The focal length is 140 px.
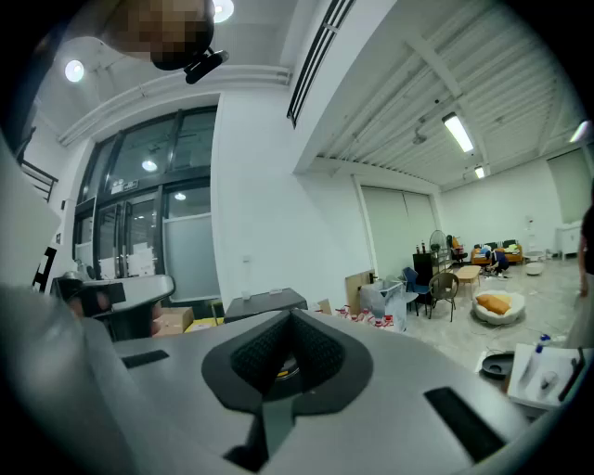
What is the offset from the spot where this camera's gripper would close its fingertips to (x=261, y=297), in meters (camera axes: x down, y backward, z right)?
(0.474, -1.104, -0.293)

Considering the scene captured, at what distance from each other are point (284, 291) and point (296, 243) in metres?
0.711

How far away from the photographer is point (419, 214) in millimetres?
3069

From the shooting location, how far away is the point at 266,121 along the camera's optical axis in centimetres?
195.6

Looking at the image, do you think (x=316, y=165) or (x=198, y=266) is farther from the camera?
(x=316, y=165)

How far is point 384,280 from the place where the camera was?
198.2 cm

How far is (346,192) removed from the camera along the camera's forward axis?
2205mm

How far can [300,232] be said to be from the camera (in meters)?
1.873

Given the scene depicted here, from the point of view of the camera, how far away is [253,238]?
169.4 centimetres

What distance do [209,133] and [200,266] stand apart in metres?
2.447

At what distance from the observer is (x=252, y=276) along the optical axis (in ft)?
5.378

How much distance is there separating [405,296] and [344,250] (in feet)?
3.672

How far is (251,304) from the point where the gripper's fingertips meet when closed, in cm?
109.0

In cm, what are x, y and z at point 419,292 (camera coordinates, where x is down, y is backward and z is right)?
(91.2, -184.7, 216.2)

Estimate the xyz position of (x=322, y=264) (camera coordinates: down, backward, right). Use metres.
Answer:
(0.349, -1.903, 0.392)

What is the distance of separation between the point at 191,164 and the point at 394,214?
4.134 metres

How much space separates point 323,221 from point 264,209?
0.842 m

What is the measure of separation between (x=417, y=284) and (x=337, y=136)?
2991 millimetres

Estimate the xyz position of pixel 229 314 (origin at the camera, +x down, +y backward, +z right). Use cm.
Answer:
(52.2, -86.7, -45.1)

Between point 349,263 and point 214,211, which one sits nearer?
point 214,211

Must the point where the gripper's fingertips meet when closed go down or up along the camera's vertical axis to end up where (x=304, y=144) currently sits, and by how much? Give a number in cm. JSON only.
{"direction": "up", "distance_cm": 113.5}

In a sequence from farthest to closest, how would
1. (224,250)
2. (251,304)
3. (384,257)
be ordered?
(384,257) → (224,250) → (251,304)

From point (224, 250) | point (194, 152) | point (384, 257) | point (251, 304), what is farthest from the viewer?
point (384, 257)

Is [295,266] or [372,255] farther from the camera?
[372,255]

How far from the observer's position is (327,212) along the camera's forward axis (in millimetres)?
2034

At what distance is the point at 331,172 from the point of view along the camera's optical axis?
2.130 meters

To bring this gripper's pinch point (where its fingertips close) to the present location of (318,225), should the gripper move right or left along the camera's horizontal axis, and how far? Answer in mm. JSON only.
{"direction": "right", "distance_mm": 356}
